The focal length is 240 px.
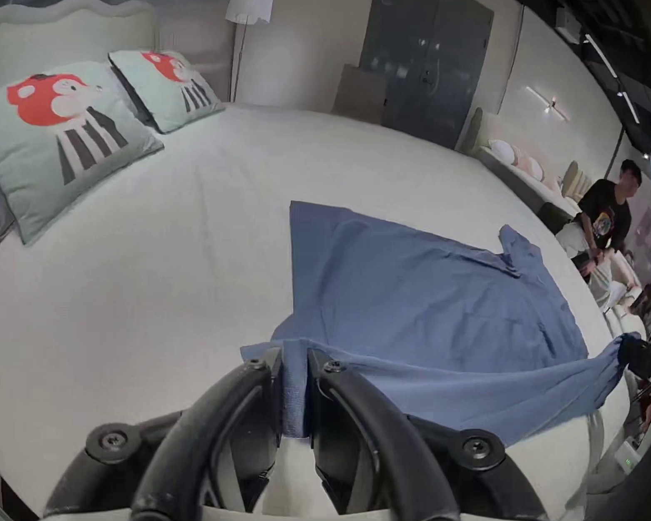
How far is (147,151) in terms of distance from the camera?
1.363 feet

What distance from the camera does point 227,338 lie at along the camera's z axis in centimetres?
20.0

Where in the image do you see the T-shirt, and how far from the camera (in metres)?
(397, 305), 0.272 metres

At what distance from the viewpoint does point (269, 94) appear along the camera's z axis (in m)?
2.112

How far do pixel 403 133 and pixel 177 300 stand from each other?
49.65 inches

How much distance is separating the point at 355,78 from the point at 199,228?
1.826m

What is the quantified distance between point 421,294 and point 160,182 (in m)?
0.477

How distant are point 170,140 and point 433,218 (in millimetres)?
702

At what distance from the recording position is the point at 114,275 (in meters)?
0.204

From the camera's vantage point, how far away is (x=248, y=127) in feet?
2.211

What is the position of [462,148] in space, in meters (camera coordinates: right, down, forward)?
(1.810, -1.415, 2.544)

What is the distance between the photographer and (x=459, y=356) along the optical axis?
0.237m

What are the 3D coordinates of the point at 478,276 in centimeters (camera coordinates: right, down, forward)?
(25.7, 2.8, 34.7)

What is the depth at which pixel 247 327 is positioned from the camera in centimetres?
21.4

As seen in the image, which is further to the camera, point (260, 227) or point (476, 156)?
point (476, 156)

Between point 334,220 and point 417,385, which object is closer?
point 417,385

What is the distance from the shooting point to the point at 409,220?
41.9cm

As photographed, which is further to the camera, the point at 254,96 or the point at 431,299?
the point at 254,96
